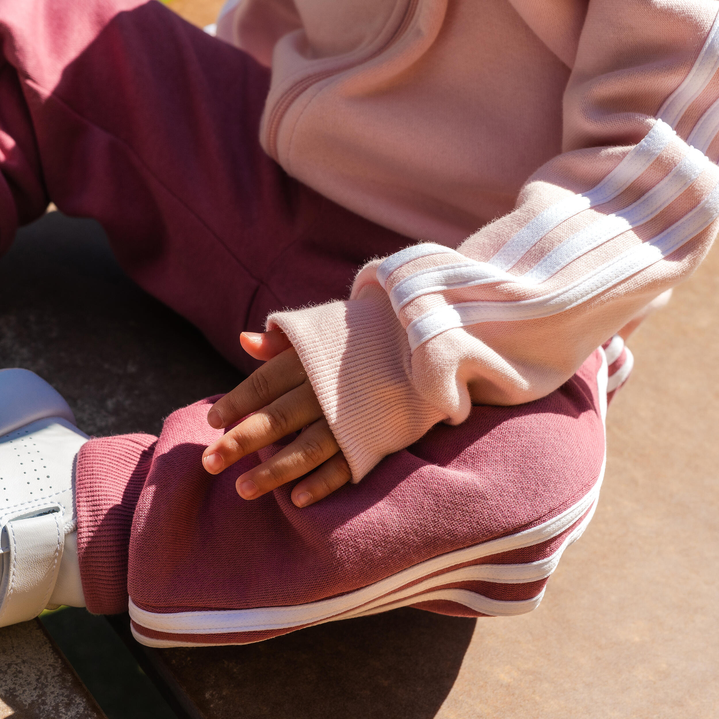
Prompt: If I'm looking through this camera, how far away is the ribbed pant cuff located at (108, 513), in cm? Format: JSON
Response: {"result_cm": 45.3}

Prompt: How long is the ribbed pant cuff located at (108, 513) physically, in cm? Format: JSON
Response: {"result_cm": 7.4}

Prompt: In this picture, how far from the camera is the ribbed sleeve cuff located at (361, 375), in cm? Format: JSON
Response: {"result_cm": 43.7}

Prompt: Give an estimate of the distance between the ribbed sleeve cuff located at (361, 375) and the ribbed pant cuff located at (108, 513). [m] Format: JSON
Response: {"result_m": 0.120}

